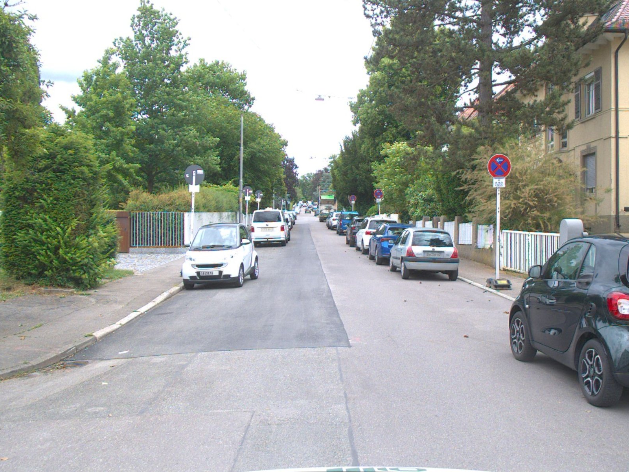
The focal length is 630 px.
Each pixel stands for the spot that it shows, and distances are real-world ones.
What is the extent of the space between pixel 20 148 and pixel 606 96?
23.3m

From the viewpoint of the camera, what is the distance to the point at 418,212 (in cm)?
3615

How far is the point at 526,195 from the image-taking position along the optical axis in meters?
20.6

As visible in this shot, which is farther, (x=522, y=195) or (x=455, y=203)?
(x=455, y=203)

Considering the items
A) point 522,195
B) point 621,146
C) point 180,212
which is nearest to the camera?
point 522,195

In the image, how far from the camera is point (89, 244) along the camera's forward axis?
48.0 feet

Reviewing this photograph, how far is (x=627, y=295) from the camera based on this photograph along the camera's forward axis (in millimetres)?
5637

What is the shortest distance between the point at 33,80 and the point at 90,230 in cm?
630

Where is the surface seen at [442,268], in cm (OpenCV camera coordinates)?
(359, 87, 1763)

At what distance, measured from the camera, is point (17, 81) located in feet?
27.5

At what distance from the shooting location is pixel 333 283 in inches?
633

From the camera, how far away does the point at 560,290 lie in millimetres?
6715

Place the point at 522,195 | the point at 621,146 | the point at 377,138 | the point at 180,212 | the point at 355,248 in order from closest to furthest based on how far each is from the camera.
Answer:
the point at 522,195, the point at 621,146, the point at 180,212, the point at 355,248, the point at 377,138

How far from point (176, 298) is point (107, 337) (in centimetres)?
462

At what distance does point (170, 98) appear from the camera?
4071cm

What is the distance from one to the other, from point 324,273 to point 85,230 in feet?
22.6

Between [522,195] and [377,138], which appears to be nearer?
[522,195]

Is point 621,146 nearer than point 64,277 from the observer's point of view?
No

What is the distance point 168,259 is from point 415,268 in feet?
35.1

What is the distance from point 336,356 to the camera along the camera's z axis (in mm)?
7518

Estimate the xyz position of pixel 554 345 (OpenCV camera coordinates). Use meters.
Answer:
(2.59, 1.13, 6.77)

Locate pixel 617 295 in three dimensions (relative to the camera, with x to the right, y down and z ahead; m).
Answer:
(2.73, 0.51, 5.60)

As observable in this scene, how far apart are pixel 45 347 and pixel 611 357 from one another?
6902 millimetres
